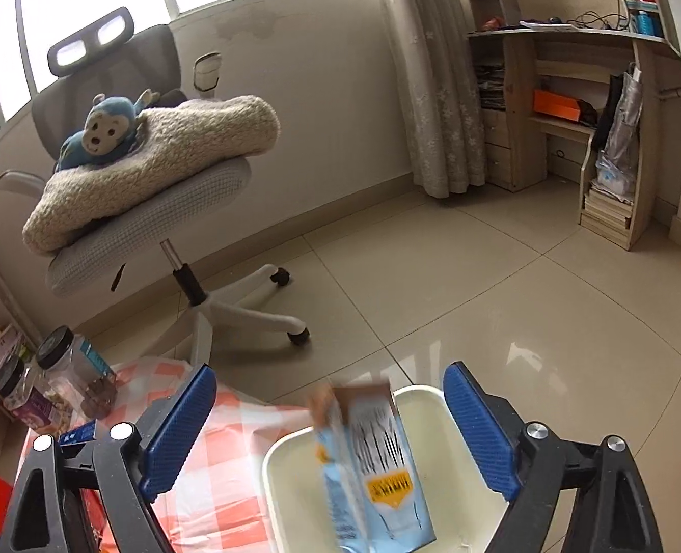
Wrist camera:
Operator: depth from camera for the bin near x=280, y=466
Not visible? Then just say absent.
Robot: Roughly 12.2 inches.
